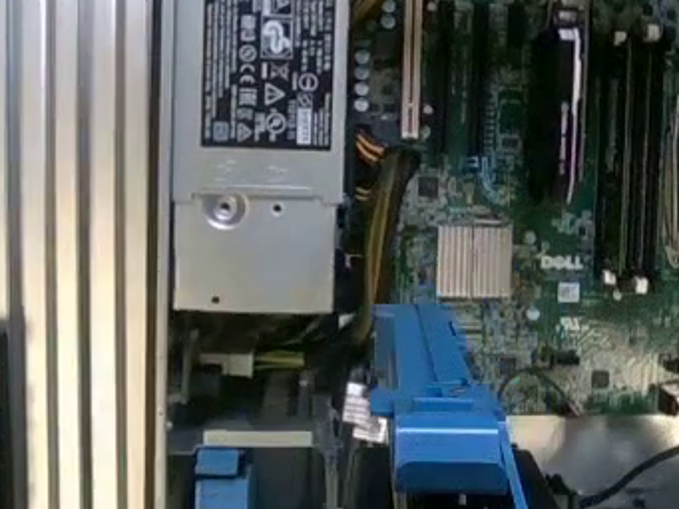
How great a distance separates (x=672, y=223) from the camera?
0.47 m

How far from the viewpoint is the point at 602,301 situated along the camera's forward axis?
18.49 inches

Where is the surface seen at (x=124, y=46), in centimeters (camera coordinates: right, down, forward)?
(-12.7, -12.4, 46.9)

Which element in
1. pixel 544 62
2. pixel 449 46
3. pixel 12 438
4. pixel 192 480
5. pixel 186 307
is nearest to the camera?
pixel 186 307

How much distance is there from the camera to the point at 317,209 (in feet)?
1.02

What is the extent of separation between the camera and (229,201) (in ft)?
1.01

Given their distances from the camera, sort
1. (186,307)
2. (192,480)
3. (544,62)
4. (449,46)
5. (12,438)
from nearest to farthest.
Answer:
(186,307)
(192,480)
(544,62)
(449,46)
(12,438)

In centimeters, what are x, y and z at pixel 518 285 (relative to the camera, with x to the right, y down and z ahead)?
(10.8, 1.8, 46.6)

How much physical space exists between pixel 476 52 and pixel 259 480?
26.6cm

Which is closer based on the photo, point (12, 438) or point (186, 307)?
point (186, 307)

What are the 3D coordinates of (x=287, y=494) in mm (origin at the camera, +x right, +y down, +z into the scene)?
(-21, 101, 334)

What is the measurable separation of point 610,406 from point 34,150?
380 millimetres

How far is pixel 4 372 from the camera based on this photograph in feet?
1.53

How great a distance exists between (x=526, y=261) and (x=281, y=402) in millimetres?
178

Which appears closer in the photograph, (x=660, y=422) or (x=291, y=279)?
(x=291, y=279)

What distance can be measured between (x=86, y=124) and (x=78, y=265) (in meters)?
0.08

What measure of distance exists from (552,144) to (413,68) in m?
0.09

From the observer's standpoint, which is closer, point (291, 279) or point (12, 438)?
point (291, 279)

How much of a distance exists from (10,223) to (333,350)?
8.53 inches

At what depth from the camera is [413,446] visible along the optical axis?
123 mm

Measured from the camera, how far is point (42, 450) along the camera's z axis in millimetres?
485

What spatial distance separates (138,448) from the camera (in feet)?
1.60

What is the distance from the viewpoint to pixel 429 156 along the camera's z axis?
45.8 cm
